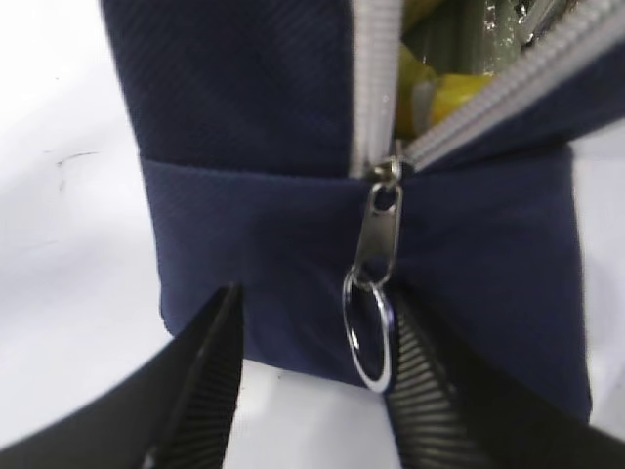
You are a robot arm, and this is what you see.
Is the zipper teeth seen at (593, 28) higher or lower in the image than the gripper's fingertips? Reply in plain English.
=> In the image, the zipper teeth seen at (593, 28) appears higher than the gripper's fingertips.
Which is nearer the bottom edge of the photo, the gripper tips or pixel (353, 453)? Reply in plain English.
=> Pixel (353, 453) is closer to the bottom edge than the gripper tips.
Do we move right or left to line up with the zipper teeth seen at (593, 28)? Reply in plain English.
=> In the photo, the zipper teeth seen at (593, 28) is found to the right of the gripper.
